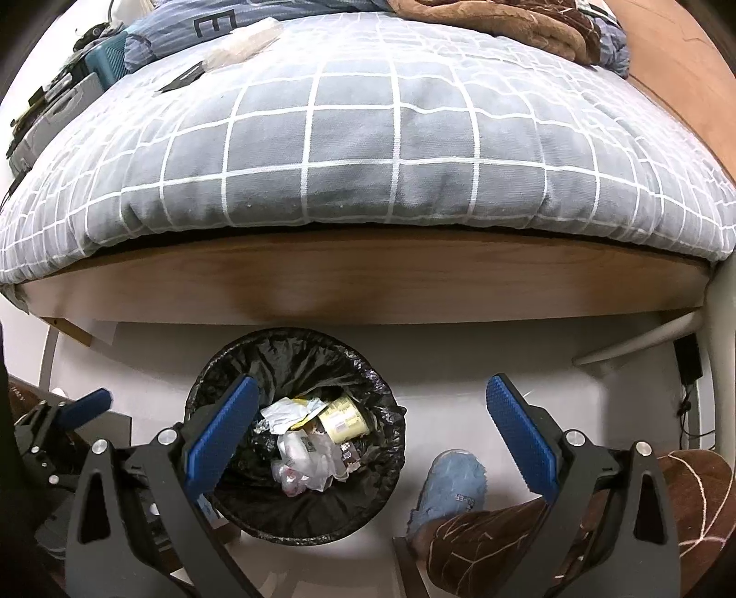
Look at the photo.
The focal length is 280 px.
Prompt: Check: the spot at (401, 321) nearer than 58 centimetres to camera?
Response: Yes.

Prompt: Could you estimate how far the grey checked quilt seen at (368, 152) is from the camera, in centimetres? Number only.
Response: 13.8

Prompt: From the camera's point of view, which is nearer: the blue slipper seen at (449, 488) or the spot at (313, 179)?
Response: spot at (313, 179)

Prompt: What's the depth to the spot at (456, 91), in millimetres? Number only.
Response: 143

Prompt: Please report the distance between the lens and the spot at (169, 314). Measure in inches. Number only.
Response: 12.6

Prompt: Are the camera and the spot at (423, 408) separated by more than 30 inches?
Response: No.

